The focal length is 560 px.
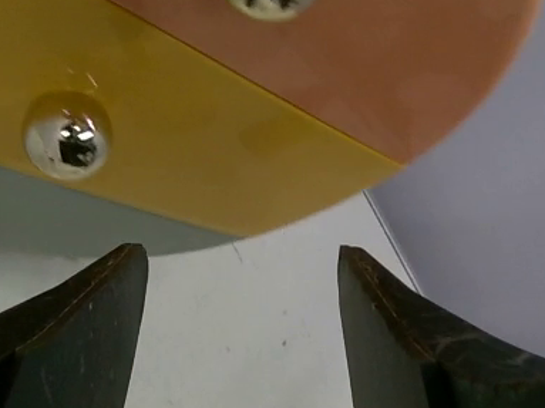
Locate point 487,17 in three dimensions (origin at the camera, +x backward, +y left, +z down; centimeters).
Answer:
(-13.7, -5.3, -4.6)

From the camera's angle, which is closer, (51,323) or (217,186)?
(51,323)

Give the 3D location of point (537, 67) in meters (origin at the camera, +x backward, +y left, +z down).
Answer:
(-0.477, -0.226, -0.117)

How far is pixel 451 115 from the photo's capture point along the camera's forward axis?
6.91 inches

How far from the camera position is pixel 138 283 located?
0.14 meters

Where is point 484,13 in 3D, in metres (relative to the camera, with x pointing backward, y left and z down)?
(-0.135, -0.051, -0.046)

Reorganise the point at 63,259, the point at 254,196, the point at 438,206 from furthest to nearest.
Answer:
the point at 438,206 → the point at 63,259 → the point at 254,196

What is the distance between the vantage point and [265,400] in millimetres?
350

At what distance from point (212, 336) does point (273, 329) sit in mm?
55

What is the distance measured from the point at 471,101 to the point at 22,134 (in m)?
0.13

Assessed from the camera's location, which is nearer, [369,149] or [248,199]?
[369,149]

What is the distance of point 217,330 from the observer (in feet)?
1.12

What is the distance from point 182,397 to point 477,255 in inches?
14.49

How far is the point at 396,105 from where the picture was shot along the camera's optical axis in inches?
6.60

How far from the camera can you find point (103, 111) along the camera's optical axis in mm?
152

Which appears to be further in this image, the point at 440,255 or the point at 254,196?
the point at 440,255

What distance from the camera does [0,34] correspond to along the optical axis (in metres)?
0.13

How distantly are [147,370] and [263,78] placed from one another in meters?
0.20

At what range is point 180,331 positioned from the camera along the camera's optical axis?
32.0 centimetres

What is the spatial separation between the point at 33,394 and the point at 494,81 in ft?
0.47

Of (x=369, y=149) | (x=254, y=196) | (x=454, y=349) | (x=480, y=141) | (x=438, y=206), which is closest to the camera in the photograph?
(x=454, y=349)

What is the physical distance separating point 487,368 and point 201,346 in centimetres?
27.5

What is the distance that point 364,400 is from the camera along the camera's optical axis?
11.2 centimetres
